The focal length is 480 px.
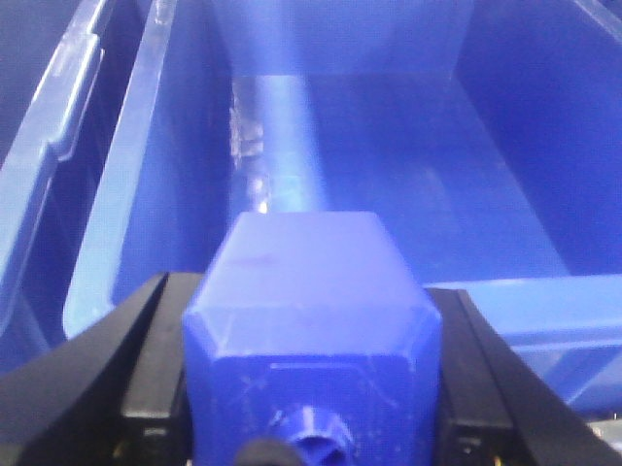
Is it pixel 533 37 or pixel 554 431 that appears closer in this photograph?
pixel 554 431

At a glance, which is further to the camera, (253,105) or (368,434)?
(253,105)

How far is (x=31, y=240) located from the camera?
0.739ft

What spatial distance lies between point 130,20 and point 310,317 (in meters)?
0.444

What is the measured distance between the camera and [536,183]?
44.8 centimetres

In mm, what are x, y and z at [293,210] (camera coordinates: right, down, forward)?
(-5, -2, 451)

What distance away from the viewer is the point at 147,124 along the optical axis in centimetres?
26.2

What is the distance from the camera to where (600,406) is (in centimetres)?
30.9

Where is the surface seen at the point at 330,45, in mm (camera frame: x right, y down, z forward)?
(40, -204, 585)

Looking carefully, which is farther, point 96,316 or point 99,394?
point 96,316

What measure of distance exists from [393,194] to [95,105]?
0.906 feet

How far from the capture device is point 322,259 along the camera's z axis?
9.0 cm

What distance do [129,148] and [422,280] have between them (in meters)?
0.261

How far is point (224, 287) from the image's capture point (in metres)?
0.080

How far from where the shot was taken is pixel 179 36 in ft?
1.229

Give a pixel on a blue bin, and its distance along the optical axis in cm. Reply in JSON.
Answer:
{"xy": [408, 204], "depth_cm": 46.1}

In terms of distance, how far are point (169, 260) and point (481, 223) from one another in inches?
11.49

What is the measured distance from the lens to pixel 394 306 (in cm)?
7.6
